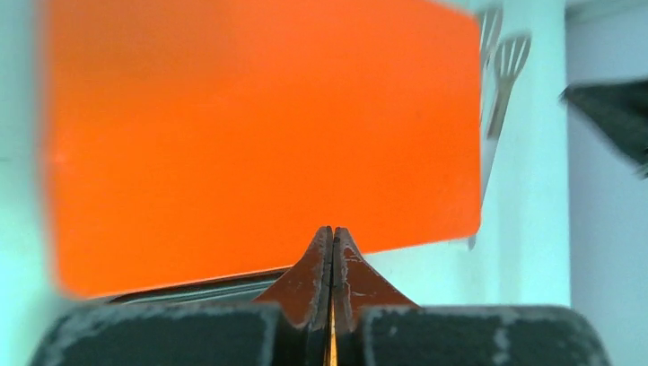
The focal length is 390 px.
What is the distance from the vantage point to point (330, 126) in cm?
25.5

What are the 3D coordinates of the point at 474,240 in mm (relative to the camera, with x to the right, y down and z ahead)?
(185, 71, 466)

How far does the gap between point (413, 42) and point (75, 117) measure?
0.752ft

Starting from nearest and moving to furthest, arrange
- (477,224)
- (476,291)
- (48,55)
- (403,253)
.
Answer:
(48,55)
(477,224)
(403,253)
(476,291)

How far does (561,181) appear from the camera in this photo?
61.8cm

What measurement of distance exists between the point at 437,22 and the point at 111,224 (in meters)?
0.275

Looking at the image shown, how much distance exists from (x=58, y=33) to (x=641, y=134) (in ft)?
1.289

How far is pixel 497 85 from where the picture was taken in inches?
19.69

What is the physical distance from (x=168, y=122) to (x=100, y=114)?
0.033 metres

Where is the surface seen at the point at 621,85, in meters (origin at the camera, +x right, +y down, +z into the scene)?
(0.243, -0.079, 0.304)

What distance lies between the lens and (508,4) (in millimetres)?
514

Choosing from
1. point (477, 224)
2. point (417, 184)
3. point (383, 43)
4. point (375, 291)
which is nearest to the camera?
point (375, 291)

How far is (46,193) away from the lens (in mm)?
216

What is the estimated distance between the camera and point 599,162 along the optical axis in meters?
0.647

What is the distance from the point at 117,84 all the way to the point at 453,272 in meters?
0.387

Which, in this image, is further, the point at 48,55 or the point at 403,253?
the point at 403,253

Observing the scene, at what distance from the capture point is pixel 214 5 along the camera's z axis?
0.218m

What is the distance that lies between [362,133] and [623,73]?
0.603 m

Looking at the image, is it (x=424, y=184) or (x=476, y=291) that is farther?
(x=476, y=291)

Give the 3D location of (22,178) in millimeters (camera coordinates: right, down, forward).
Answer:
(-162, -2, 212)

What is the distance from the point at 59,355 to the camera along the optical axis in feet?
0.104

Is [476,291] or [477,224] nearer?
[477,224]

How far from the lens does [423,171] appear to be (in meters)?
0.303
